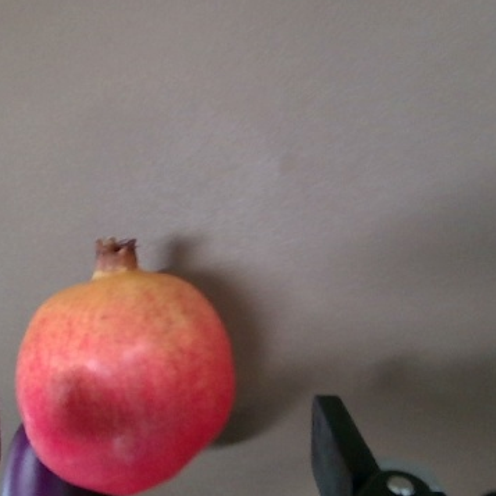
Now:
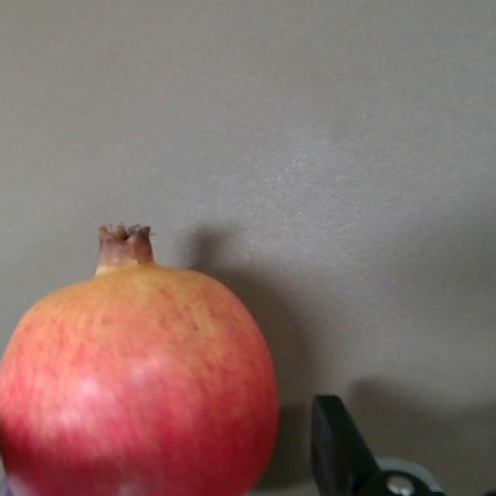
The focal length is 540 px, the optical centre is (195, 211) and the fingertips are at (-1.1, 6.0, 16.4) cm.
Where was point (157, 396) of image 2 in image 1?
[142, 372]
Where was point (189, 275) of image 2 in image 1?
[167, 280]
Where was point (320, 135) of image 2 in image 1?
[273, 168]
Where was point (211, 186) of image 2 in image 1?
[185, 204]
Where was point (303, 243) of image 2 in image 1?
[259, 252]
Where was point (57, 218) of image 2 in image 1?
[53, 224]
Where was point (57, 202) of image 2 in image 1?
[54, 211]
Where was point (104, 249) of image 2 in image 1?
[100, 258]
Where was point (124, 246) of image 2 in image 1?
[116, 256]
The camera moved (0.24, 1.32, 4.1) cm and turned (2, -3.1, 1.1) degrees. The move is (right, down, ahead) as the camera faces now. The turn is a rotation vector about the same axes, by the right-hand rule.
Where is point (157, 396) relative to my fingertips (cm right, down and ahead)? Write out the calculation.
In image 1: (142, 372)
Lens distortion: small
With the camera's turn undone = (142, 372) rotated by (-2, 3.1, -1.1) degrees = (174, 393)
Disparity in x = 174 - 157 = 17 px
Pixels from centre = 174 - 195 = -21 px
Depth = (focal length * move right - pixels from centre * move ahead) / disparity = (540 * 0.24 - (-21) * 4.1) / 17 = (129.6 - (-86.1)) / 17 = 215.7 / 17 = 12.7 cm
Right of the camera = (x - centre x) * depth / focal length = (157 - 195) * 12.7 / 540 = -0.9 cm
Down from the camera = (y - centre y) * depth / focal length = (396 - 211) * 12.7 / 540 = 4.4 cm
Offset = (right, down, depth) - fingertips = (-0.9, 4.4, 12.7) - (-1.1, 6.0, 16.4) = (0.2, -1.6, -3.7) cm
Between the fingers? no
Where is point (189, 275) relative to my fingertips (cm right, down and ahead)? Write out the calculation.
In image 1: (167, 280)
Lens distortion: small
With the camera's turn undone = (167, 280) rotated by (-2, 3.1, -1.1) degrees = (198, 299)
Disparity in y = 299 - 275 = 24 px
Pixels from centre = 299 - 211 = 88 px
Depth = (focal length * move down - pixels from centre * move ahead) / disparity = (540 * 1.32 - 88 * 4.1) / 24 = (712.8 - 360.8) / 24 = 352 / 24 = 14.7 cm
Right of the camera = (x - centre x) * depth / focal length = (189 - 195) * 14.7 / 540 = -0.2 cm
Down from the camera = (y - centre y) * depth / focal length = (275 - 211) * 14.7 / 540 = 1.7 cm
Offset = (right, down, depth) - fingertips = (-0.2, 1.7, 14.7) - (-1.1, 6.0, 16.4) = (0.9, -4.3, -1.7) cm
Between the fingers? no
